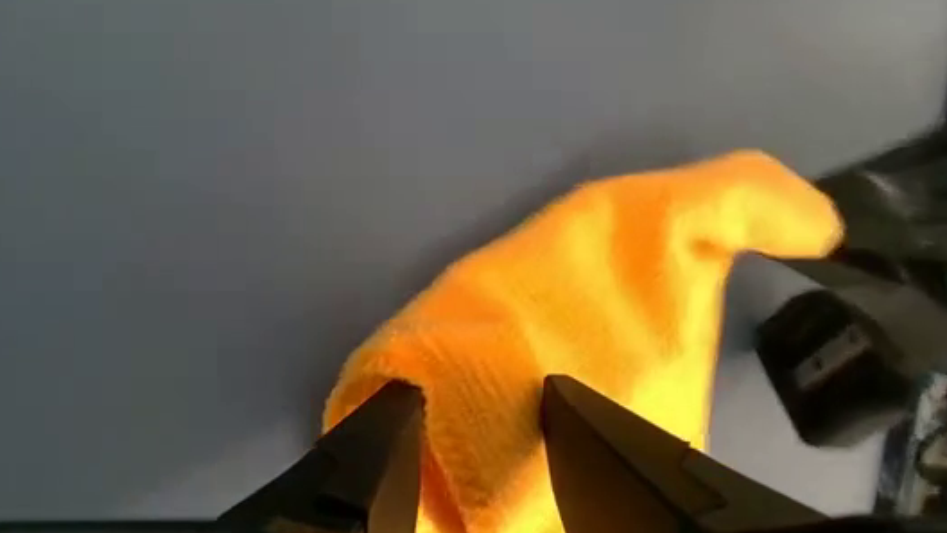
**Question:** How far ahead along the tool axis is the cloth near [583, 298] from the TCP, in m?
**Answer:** The cloth near [583, 298] is 0.033 metres ahead.

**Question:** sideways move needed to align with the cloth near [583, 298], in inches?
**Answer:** Approximately 1.1 inches right.

